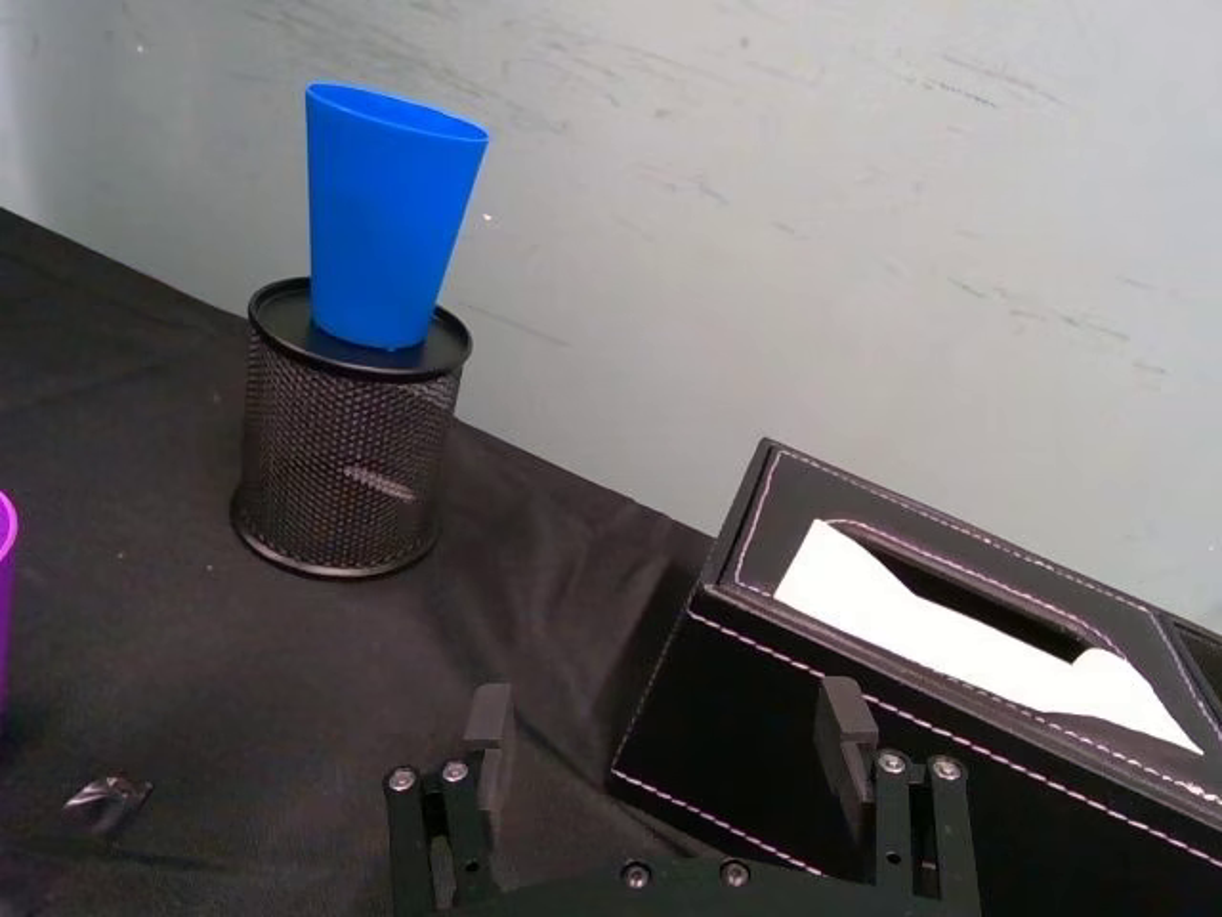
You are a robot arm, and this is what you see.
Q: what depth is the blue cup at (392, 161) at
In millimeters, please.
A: It's about 240 mm away.
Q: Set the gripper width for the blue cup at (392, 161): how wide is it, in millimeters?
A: Something like 50 mm.
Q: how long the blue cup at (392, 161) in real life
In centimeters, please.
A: I'd say 9.4 cm.
